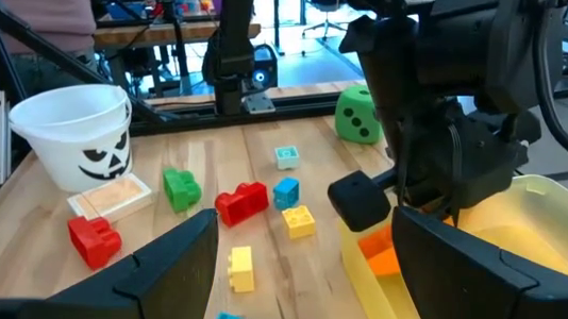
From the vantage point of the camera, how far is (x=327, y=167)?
543 millimetres

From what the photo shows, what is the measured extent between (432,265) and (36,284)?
1.366 feet

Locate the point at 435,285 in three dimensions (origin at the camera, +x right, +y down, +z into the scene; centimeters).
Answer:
(3.6, 3.0, 8.2)

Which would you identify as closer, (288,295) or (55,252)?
(288,295)

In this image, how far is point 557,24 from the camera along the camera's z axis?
202 mm

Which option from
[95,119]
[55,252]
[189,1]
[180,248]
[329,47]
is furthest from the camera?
[329,47]

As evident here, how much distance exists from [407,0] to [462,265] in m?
0.201

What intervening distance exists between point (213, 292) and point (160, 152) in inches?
12.55

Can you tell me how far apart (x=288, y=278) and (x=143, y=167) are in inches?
12.56

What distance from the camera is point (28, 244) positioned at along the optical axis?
0.406 m

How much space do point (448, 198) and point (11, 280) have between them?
0.440 m

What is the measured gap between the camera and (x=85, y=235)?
37.4 centimetres

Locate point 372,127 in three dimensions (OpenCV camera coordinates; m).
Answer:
(0.148, -0.054, 0.581)

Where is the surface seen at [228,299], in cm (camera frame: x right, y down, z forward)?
(-5.5, 13.9, 34.0)

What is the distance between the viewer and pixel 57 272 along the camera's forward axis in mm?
370

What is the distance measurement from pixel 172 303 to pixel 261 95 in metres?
0.689

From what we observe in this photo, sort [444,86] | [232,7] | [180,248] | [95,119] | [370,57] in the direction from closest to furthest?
1. [180,248]
2. [444,86]
3. [370,57]
4. [95,119]
5. [232,7]

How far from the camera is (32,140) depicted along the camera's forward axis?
441mm

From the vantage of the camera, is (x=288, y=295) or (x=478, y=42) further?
(x=288, y=295)

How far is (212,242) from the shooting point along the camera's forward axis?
3.80 inches

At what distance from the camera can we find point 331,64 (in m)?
3.808

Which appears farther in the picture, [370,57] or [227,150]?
[227,150]

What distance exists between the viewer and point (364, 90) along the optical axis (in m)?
0.602
